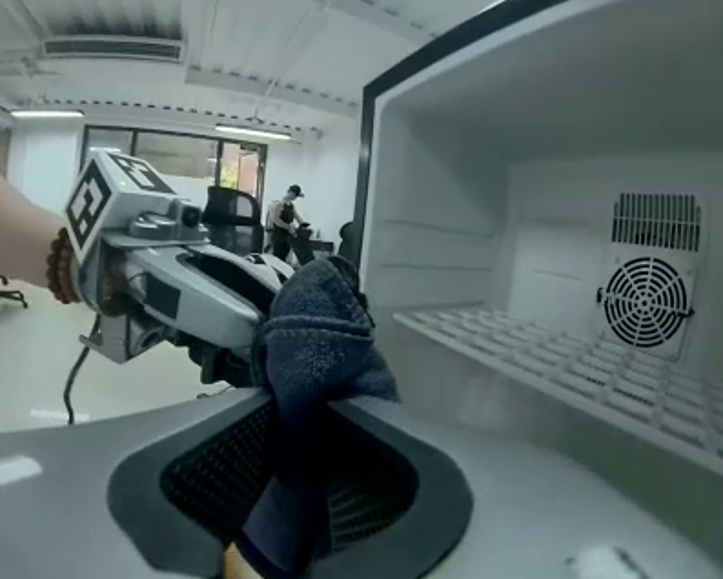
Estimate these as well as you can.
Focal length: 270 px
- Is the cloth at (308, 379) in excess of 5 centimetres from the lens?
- yep
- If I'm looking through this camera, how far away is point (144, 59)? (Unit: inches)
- approx. 58.2 inches
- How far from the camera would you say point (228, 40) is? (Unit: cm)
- approx. 188.4 centimetres
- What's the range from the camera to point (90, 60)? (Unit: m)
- approx. 1.322 metres
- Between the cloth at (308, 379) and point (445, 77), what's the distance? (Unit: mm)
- approx. 207 millimetres
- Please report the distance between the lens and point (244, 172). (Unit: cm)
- approx. 400.7 centimetres
